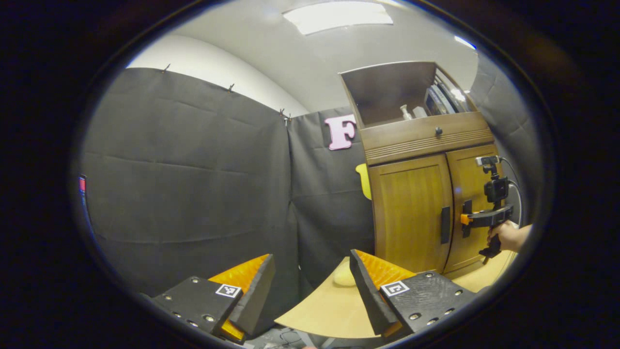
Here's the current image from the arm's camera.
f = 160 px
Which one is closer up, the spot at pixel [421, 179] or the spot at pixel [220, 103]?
The spot at pixel [421, 179]
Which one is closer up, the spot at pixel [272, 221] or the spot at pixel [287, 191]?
The spot at pixel [272, 221]
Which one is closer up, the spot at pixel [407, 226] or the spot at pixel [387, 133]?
The spot at pixel [407, 226]
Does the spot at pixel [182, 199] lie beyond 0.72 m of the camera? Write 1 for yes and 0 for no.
0
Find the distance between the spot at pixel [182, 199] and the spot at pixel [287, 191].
Approximately 0.602 m
